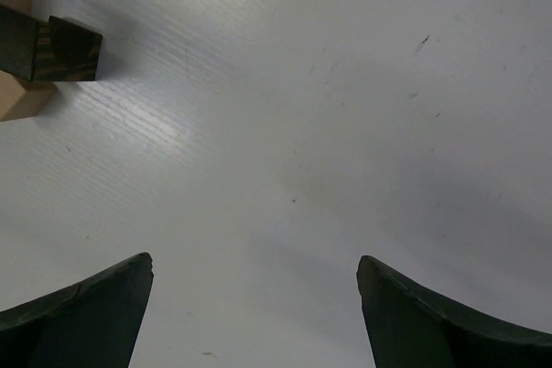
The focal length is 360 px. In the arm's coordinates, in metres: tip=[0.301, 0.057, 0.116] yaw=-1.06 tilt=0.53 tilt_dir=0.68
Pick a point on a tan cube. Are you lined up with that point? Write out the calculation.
Tan cube: at (12, 98)
Going straight down, the gripper lands at: (276, 191)
Offset right in the image ≈ -0.156 m
Offset up in the image ≈ 0.063 m
Image right, in the arm's axes = (cos(yaw), sin(yaw)) = (cos(-1.06), sin(-1.06)) = (0.489, -0.872)
Image up, in the arm's axes = (-sin(yaw), cos(yaw)) = (0.872, 0.489)
Move = offset right × image right + offset up × image up = -0.156 × (0.489, -0.872) + 0.063 × (0.872, 0.489) = (-0.021, 0.167) m
New position = tip + move = (0.301, 0.057) + (-0.021, 0.167) = (0.280, 0.224) m
Distance to move = √((-0.021)² + 0.167²) = 0.168 m
Lined up (within 0.02 m)? 0.168 ≥ 0.02, so no
